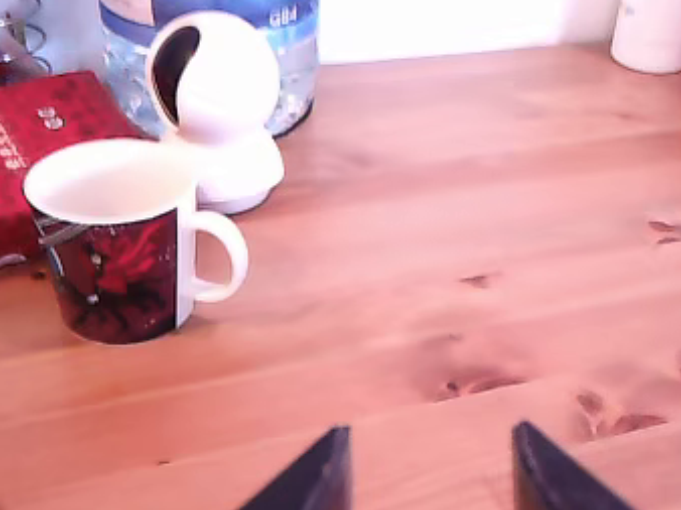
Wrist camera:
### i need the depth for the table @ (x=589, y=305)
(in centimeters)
49.9 centimeters.

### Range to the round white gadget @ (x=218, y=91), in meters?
0.515 meters.

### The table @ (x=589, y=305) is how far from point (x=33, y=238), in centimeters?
30.4 centimeters.

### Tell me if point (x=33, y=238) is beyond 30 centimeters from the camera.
Yep.

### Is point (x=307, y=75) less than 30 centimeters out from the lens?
Nope.

